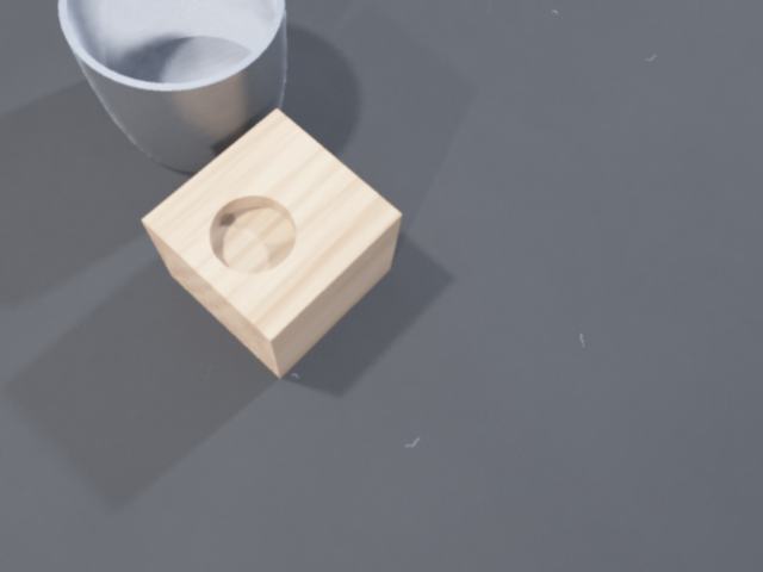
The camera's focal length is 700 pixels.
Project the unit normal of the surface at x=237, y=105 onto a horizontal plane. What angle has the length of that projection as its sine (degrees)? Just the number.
89
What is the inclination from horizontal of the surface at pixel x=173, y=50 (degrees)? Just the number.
0
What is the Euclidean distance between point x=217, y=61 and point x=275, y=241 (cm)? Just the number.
13.9
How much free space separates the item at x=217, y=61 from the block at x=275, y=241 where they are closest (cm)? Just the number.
1.5
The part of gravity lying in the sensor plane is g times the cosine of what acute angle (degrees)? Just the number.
68
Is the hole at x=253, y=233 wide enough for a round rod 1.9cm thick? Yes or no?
Yes
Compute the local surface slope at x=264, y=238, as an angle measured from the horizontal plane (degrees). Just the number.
0
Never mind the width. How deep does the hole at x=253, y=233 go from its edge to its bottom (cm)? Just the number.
1.0
